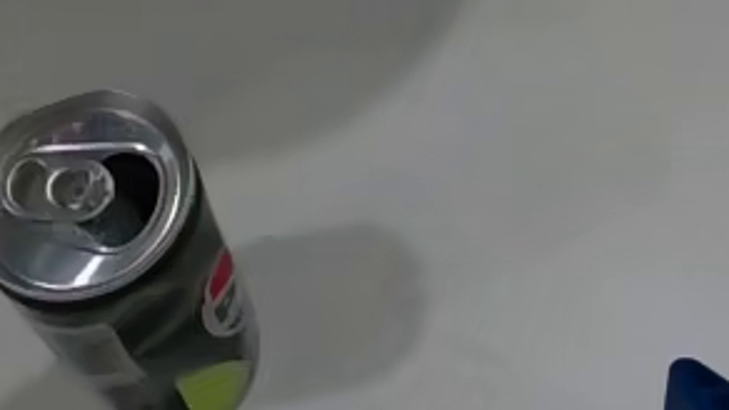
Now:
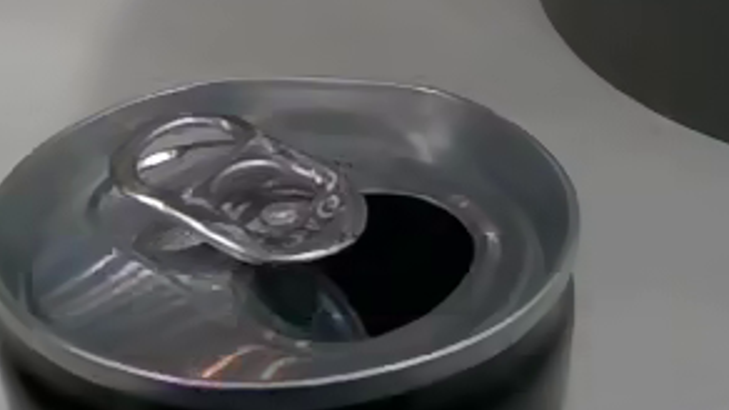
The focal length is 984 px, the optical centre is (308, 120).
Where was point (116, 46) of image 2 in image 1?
out of view
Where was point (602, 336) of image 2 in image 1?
[270, 92]
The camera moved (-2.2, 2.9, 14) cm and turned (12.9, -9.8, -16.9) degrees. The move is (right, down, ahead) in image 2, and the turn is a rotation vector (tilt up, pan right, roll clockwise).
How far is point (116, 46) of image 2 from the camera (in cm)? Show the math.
Same point in image 1: out of view, so can't triangulate
Depth ≈ 27.3 cm
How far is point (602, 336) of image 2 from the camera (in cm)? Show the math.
Same point in image 1: (270, 92)
Lens distortion: small
Corrected for the turn = (270, 92) rotated by (-12.9, 9.8, 16.9) degrees = (415, 329)
Shift in x = 415 - 602 = -187 px
Pixels from centre = 415 - 308 = 107 px
Depth = (focal length · move right - pixels from centre · move ahead) / shift = (984 · (-2.2) - 107 · 14) / (-187) = (-2164.8 - 1498) / (-187) = -3662.8 / (-187) = 19.6 cm
